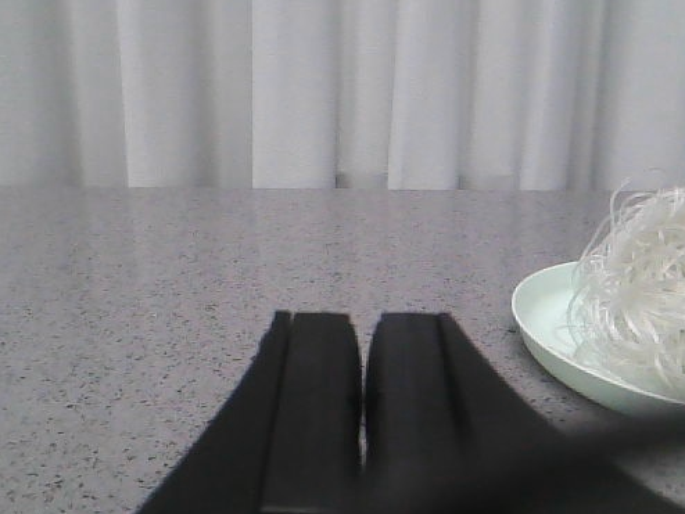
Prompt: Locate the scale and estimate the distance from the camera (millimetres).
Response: scale not found

